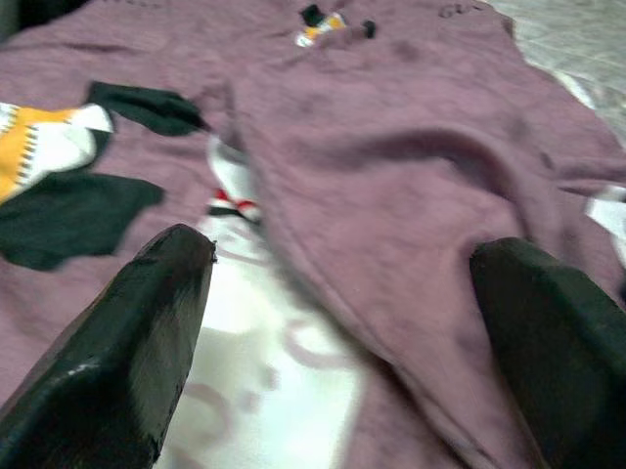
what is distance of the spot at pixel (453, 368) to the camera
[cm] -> 8.6
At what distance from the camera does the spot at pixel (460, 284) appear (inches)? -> 3.8
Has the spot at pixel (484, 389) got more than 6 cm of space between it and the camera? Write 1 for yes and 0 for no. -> 1
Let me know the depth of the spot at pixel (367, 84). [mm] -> 158
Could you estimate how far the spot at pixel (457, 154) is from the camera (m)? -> 0.127
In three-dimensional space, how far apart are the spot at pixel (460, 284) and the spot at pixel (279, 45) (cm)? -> 42.7
